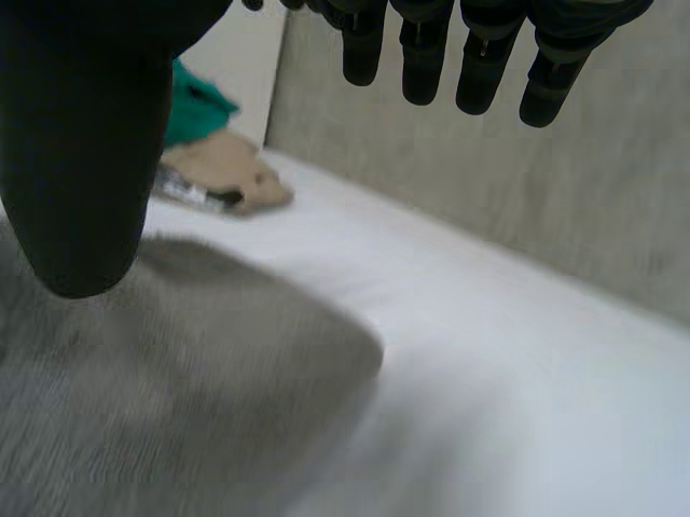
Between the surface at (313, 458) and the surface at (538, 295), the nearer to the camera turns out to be the surface at (313, 458).
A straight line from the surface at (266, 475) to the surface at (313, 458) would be 0.028 metres long.
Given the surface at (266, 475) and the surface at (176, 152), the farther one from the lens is the surface at (176, 152).
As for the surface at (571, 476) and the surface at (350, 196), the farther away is the surface at (350, 196).
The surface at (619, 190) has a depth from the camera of 0.569 metres.
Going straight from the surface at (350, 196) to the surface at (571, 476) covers 0.591 metres.
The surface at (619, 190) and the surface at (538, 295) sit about 0.186 metres from each other.
